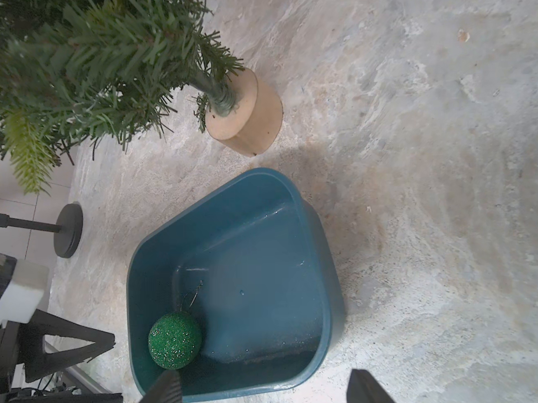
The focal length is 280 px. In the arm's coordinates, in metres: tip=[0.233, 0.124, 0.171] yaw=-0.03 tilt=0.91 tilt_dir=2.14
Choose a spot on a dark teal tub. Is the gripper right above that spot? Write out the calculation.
Dark teal tub: pixel (246, 247)
Where the gripper would land: (383, 335)
Gap right in the picture ≈ -0.140 m
Gap up in the picture ≈ 0.079 m
Picture right, in the arm's axes = (cos(yaw), sin(yaw)) = (cos(-0.03), sin(-0.03)) = (1.000, -0.030)
Picture up, in the arm's axes = (-sin(yaw), cos(yaw)) = (0.030, 1.000)
Move = gap right * picture right + gap up * picture up = -0.140 * (1.000, -0.030) + 0.079 * (0.030, 1.000) = (-0.138, 0.083) m
New position = tip + move = (0.233, 0.124) + (-0.138, 0.083) = (0.095, 0.207) m
Distance to move = sqrt((-0.138)^2 + 0.083^2) = 0.161 m
Lined up (within 0.02 m)? 0.161 >= 0.02, so no
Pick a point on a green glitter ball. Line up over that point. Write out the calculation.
Green glitter ball: pixel (174, 334)
Where the gripper would land: (383, 335)
Gap right in the picture ≈ -0.207 m
Gap up in the picture ≈ -0.011 m
Picture right, in the arm's axes = (cos(yaw), sin(yaw)) = (cos(-0.03), sin(-0.03)) = (1.000, -0.030)
Picture up, in the arm's axes = (-sin(yaw), cos(yaw)) = (0.030, 1.000)
Move = gap right * picture right + gap up * picture up = -0.207 * (1.000, -0.030) + (-0.011) * (0.030, 1.000) = (-0.207, -0.005) m
New position = tip + move = (0.233, 0.124) + (-0.207, -0.005) = (0.026, 0.119) m
Distance to move = sqrt((-0.207)^2 + (-0.005)^2) = 0.207 m
Lined up before moving (within 0.02 m)? 0.207 >= 0.02, so no
